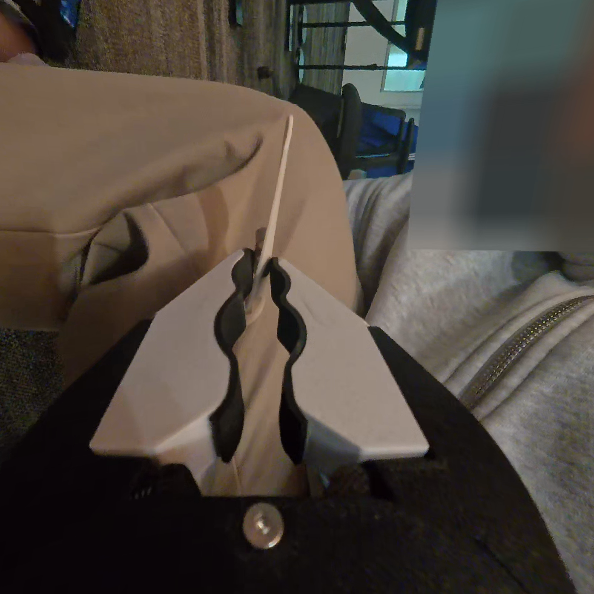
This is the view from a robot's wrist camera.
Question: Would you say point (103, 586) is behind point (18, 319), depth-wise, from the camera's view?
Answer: No

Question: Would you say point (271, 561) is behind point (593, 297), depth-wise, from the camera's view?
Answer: No

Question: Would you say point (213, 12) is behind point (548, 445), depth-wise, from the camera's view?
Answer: Yes

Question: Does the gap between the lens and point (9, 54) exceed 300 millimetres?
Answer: Yes

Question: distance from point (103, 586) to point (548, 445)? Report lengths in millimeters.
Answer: 212 millimetres

